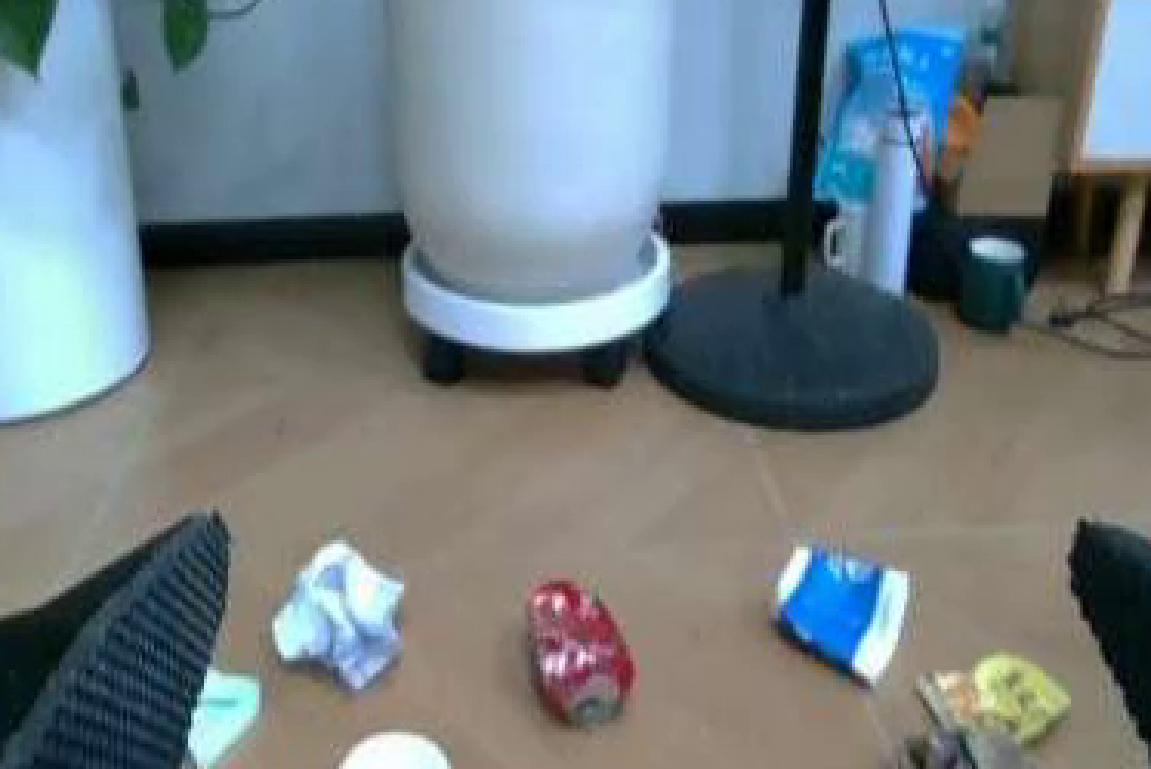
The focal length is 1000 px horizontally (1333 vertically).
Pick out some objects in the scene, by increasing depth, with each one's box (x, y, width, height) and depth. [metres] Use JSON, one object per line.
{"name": "crushed red can", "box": [528, 581, 108, 145], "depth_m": 0.867}
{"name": "yellow wrapper", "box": [926, 652, 145, 95], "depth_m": 0.870}
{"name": "crumpled white paper", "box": [272, 540, 132, 152], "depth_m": 0.899}
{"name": "black lamp base", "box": [648, 269, 290, 163], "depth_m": 1.344}
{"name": "dark green mug", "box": [957, 235, 71, 99], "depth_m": 1.470}

